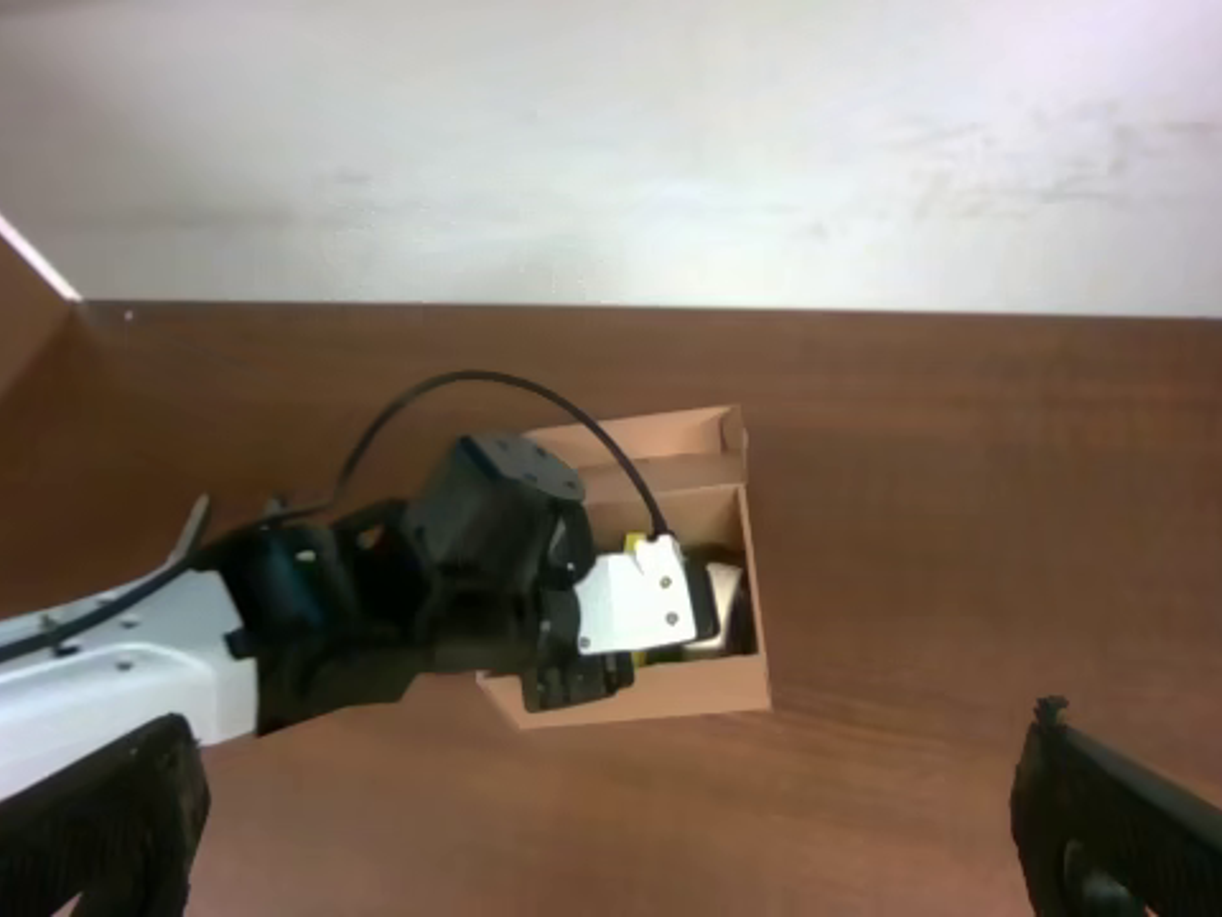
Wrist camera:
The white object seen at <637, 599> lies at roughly 45.5 centimeters from the camera.
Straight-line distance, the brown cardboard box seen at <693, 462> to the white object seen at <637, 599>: 26.3 centimeters.
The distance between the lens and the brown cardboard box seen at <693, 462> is 70.1 centimeters.
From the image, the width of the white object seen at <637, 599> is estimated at 6.0 centimeters.
